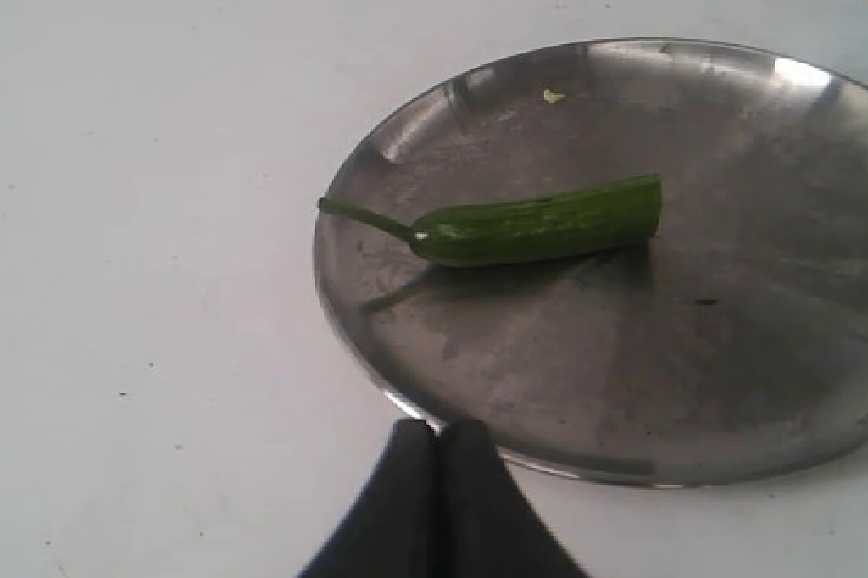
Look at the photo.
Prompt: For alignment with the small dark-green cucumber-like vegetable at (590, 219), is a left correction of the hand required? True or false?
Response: False

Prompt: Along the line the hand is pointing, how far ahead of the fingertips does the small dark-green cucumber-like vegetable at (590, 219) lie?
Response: 20.6 cm

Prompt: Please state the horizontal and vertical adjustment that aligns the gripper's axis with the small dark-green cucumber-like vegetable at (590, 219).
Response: Right: 6.1 cm, down: 2.7 cm

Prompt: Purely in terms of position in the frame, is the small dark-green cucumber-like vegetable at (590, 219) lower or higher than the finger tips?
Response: Higher

